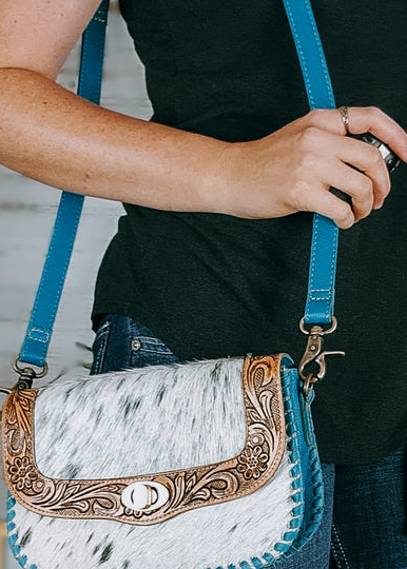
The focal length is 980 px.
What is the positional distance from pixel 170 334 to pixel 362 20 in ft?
0.81

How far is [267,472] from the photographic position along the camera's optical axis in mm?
560

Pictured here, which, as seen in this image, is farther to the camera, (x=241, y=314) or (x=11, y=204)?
(x=11, y=204)

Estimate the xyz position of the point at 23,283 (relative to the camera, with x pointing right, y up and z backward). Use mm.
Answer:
(-367, 2, -2031)

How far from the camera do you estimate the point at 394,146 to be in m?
0.56

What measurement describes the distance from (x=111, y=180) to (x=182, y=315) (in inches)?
4.5

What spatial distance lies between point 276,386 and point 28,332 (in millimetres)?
208

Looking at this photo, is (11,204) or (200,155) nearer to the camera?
(200,155)

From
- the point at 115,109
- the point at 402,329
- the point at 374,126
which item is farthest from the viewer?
the point at 115,109

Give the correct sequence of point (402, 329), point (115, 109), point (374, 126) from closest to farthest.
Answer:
1. point (374, 126)
2. point (402, 329)
3. point (115, 109)

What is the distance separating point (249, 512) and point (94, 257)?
57.0 inches

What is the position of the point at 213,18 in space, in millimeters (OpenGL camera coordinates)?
(6, 174, -633)

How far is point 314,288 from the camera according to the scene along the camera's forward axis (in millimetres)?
577

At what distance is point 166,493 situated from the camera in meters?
0.58

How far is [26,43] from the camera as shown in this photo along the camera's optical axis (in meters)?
0.57

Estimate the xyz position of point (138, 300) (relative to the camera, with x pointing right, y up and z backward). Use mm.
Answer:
(-44, -11, -668)

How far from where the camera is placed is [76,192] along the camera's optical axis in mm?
595

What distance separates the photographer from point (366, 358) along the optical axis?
677 millimetres

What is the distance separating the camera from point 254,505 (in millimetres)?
561

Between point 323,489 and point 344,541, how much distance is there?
0.67 ft

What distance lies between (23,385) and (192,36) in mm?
263

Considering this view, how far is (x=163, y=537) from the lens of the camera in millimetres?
577
